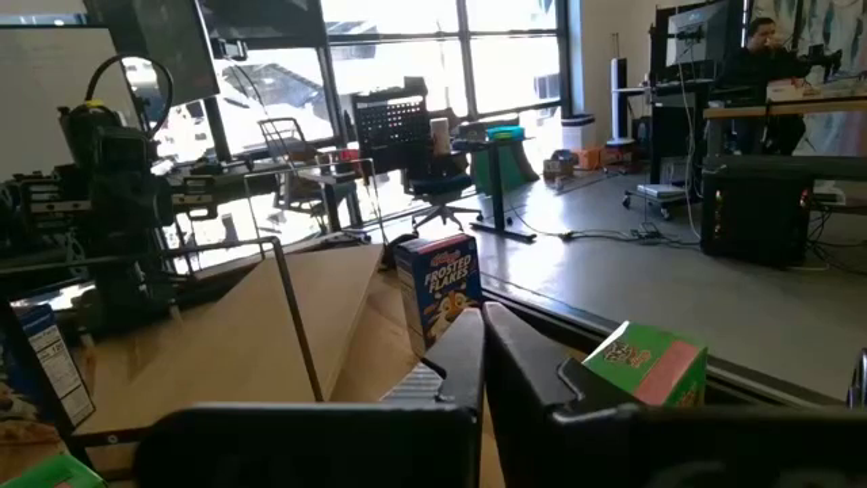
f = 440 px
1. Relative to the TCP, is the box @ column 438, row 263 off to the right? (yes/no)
no
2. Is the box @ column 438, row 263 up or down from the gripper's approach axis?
down
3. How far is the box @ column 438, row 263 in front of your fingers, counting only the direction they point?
28.7 centimetres
